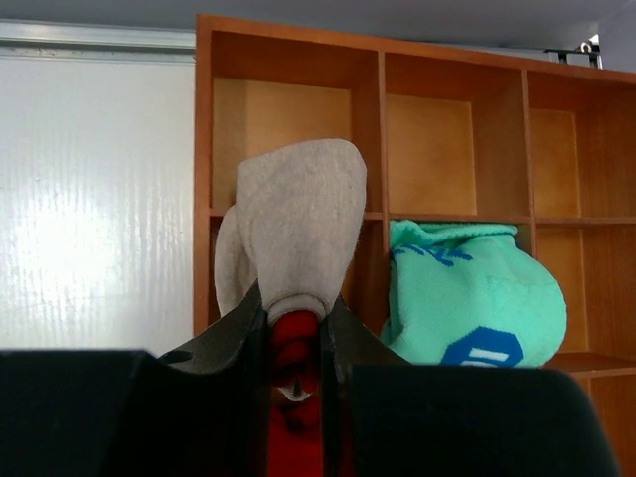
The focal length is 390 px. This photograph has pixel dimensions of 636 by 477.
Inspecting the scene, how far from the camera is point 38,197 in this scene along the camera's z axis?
0.644ft

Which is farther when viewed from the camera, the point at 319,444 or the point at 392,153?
the point at 392,153

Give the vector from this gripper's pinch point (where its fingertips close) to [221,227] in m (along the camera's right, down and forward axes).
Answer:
(-0.034, -0.024, 0.013)

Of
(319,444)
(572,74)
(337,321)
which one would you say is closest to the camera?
(337,321)

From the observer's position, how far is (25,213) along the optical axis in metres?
0.195

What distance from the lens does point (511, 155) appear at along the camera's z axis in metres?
0.219

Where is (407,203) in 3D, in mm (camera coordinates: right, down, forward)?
(56, -23, 240)

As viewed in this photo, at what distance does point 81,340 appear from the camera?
0.644 ft

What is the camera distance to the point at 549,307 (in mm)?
180

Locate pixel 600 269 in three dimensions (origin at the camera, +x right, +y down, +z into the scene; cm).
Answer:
(18.8, 1.9, 25.5)

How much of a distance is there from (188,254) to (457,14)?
9.05 inches

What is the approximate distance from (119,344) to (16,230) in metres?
0.077

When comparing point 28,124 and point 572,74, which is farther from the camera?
point 572,74

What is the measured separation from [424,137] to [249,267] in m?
0.154

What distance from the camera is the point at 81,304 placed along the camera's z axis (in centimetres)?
19.7

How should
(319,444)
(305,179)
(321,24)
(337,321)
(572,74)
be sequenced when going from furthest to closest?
(321,24) > (572,74) > (319,444) > (305,179) > (337,321)

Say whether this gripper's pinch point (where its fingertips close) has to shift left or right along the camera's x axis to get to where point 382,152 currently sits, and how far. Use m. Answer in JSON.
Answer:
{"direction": "right", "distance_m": 0.038}

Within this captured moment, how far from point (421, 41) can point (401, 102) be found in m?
0.074

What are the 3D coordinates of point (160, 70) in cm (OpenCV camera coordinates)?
(-8.7, -9.5, 21.4)

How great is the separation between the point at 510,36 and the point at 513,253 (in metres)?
0.185

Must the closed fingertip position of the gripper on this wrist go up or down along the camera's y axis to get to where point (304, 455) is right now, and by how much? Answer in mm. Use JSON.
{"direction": "down", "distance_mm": 69}

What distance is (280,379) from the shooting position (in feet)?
0.340

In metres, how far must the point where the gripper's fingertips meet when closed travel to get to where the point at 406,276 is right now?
0.046

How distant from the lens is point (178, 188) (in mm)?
212

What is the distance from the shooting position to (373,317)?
18.9 cm

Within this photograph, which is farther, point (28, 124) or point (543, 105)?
point (543, 105)

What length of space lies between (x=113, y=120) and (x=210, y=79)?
7.0 centimetres
